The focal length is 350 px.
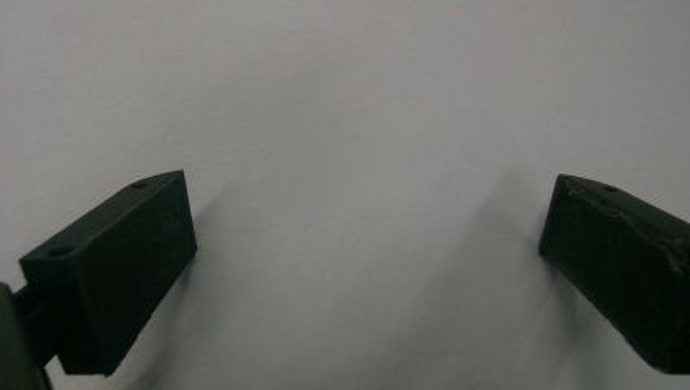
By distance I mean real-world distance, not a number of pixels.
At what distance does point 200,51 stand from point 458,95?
0.091m

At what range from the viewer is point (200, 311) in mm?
91

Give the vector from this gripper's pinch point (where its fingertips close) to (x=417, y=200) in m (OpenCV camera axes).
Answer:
(0.011, 0.000, -0.007)

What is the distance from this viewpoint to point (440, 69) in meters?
0.124

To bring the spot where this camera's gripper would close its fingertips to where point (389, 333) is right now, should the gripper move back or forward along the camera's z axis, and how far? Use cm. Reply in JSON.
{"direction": "back", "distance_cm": 2.2}

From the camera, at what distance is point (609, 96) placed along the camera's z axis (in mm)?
122

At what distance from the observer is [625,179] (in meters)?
0.109

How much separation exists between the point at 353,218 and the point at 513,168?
0.174 feet

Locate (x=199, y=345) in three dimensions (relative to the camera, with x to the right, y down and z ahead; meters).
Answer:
(-0.036, 0.037, 0.087)

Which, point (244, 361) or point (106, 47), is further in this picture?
point (106, 47)

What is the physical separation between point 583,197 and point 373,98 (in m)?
0.069

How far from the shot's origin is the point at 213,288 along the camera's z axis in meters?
0.093

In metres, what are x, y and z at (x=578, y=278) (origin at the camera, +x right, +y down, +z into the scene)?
(0.051, 0.018, 0.077)

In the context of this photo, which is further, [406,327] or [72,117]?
[72,117]

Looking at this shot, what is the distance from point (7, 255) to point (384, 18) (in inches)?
5.51

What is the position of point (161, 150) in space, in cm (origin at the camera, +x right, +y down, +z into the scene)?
(-5.7, -1.4, 10.9)

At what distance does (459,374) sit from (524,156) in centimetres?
6.8

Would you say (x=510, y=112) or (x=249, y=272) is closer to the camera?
(x=249, y=272)

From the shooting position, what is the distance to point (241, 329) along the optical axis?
0.292 ft

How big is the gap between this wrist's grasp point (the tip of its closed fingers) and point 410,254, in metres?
0.021

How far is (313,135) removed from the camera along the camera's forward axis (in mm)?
112

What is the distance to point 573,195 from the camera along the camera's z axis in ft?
0.253

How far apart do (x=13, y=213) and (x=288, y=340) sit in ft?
0.284

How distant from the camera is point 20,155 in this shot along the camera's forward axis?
107 millimetres

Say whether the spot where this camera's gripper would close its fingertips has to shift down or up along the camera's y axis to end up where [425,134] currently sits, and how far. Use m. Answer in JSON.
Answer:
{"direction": "up", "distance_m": 0.022}
